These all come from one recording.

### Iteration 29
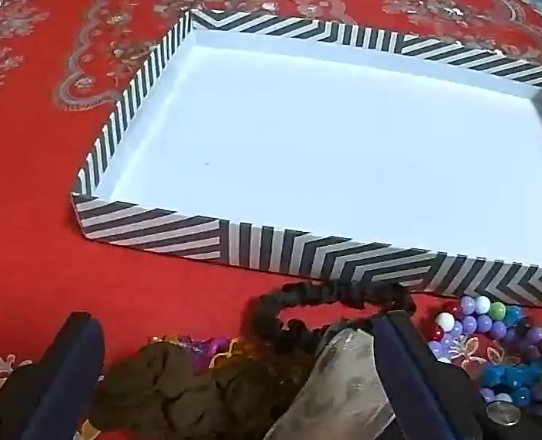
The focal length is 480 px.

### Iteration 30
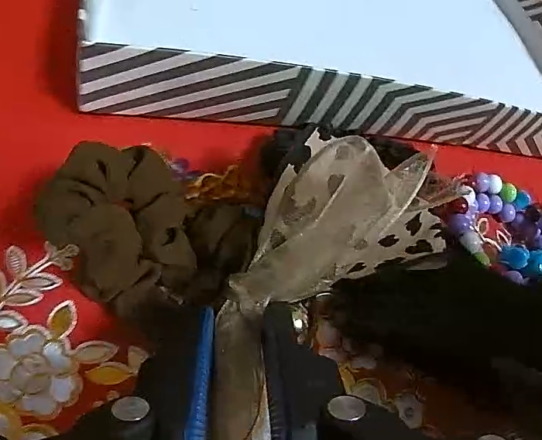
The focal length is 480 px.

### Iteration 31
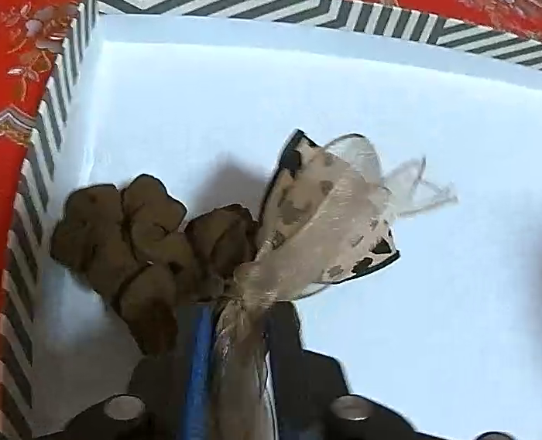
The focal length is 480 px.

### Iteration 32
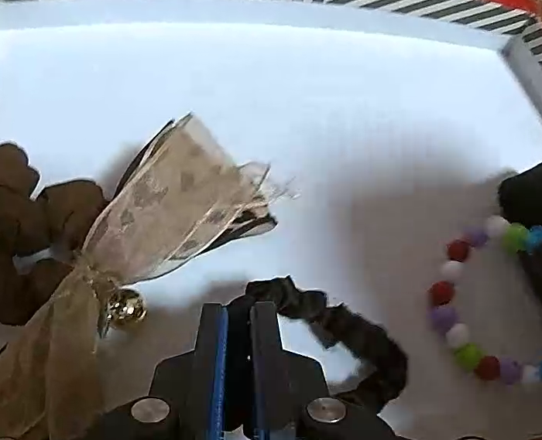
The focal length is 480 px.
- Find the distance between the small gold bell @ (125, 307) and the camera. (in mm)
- 139 mm
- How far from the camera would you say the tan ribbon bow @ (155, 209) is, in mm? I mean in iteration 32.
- 138 mm
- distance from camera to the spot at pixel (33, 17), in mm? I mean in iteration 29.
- 443 mm
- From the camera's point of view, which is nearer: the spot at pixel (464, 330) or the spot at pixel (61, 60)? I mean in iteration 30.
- the spot at pixel (464, 330)
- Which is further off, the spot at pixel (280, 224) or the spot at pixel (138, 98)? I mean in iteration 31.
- the spot at pixel (138, 98)
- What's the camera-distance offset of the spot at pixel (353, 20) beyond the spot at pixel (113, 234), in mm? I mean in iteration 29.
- 214 mm
